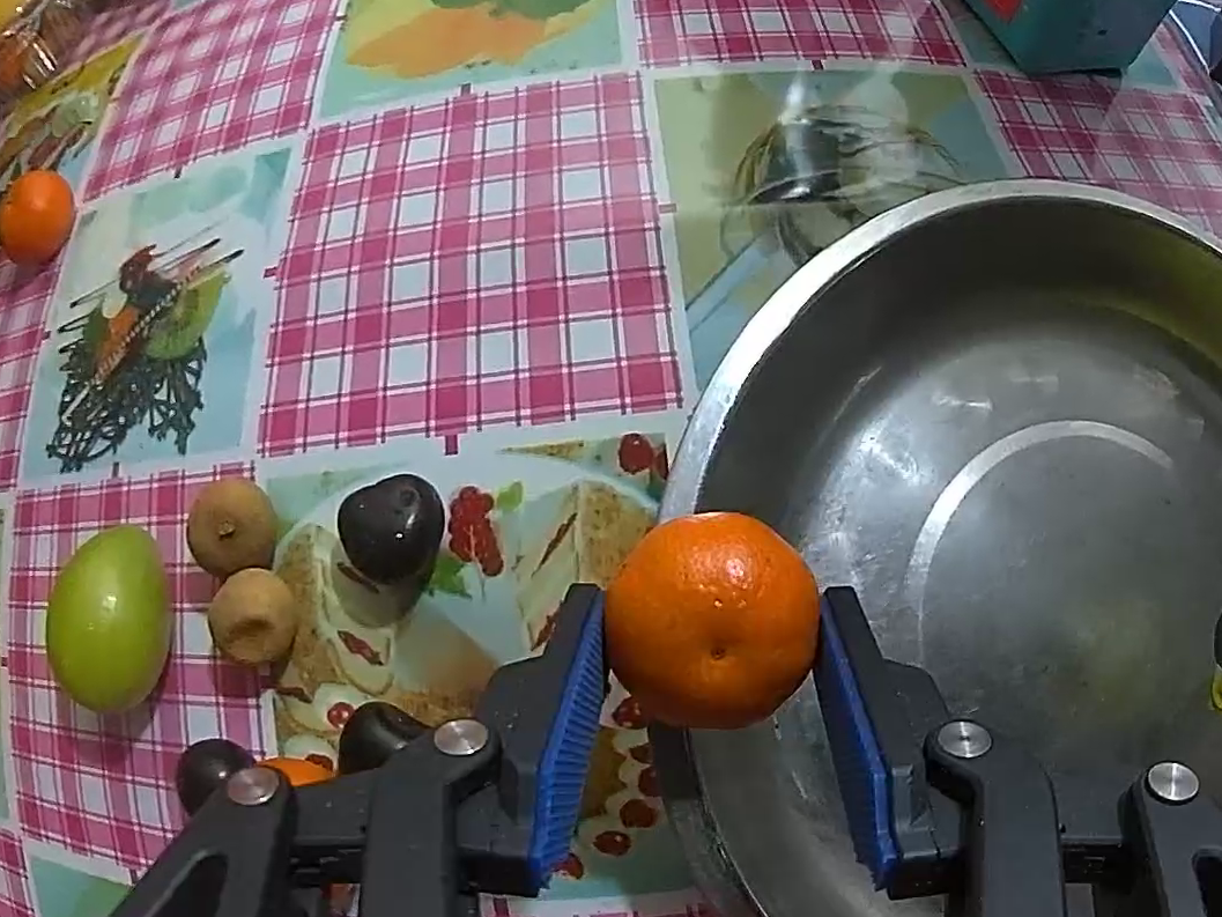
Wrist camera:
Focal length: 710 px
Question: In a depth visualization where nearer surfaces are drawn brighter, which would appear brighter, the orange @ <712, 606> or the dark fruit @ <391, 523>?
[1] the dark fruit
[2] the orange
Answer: [2]

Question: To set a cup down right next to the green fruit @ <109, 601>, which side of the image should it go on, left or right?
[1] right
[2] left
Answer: [2]

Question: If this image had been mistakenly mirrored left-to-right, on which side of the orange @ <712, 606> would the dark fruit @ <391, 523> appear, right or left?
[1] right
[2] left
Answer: [1]

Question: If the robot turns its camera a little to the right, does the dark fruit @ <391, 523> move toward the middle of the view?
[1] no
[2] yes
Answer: [1]

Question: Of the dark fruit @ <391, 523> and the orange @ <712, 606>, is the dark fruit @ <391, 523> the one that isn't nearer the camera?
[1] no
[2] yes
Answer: [2]

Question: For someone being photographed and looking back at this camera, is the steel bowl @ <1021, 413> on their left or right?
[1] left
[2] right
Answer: [1]

